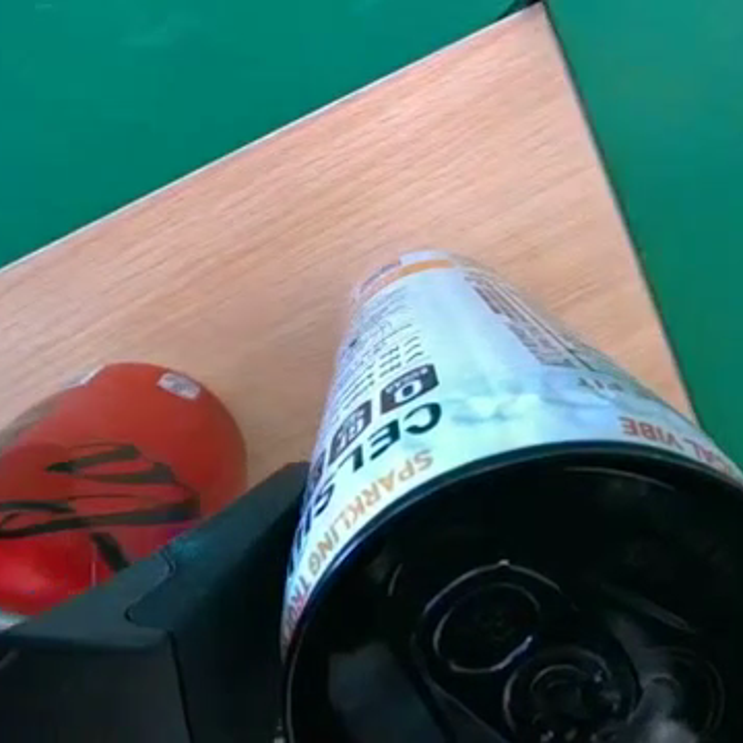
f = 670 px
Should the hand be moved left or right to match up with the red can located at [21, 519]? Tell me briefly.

Left for the red can located at [21, 519].

